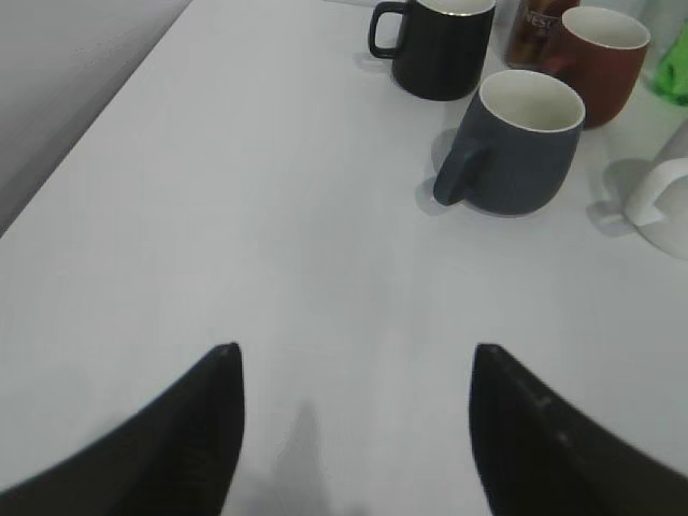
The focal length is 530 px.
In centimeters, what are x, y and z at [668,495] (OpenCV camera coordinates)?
(3.9, 3.1, 6.4)

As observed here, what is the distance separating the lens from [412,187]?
43.0 cm

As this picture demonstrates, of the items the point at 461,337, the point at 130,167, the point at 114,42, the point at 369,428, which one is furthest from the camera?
the point at 114,42

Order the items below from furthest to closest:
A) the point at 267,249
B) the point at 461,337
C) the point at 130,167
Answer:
the point at 130,167 → the point at 267,249 → the point at 461,337

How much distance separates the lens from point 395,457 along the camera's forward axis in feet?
0.927

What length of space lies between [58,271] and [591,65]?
17.59 inches

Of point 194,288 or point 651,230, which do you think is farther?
point 651,230

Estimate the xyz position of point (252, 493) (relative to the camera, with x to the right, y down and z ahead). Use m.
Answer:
(-0.046, 0.127, 0.266)

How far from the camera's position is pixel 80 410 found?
0.288 m

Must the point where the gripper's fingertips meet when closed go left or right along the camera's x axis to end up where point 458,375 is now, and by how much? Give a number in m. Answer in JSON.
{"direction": "right", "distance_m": 0.066}

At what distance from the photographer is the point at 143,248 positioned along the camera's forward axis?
0.367 meters

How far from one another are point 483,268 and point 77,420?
0.269 m

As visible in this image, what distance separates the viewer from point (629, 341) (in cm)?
34.3

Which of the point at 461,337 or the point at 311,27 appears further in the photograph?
the point at 311,27

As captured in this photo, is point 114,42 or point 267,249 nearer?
point 267,249

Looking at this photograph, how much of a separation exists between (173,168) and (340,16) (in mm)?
314

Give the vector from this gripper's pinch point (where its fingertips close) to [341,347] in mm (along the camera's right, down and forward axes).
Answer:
(-4, 35, 204)

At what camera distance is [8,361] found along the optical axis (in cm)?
30.4

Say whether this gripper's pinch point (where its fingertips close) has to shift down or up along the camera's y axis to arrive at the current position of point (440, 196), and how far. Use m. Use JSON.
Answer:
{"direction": "up", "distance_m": 0.065}

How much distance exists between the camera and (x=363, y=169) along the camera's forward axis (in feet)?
1.448

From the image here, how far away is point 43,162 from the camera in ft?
1.697

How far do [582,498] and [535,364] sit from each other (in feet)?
0.910

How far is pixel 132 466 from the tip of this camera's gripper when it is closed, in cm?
5.7

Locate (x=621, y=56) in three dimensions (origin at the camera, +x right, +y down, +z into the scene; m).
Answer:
(0.234, -0.155, 0.450)

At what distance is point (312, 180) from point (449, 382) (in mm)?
196

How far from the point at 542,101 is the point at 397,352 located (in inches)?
8.69

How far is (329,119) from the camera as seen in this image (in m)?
0.485
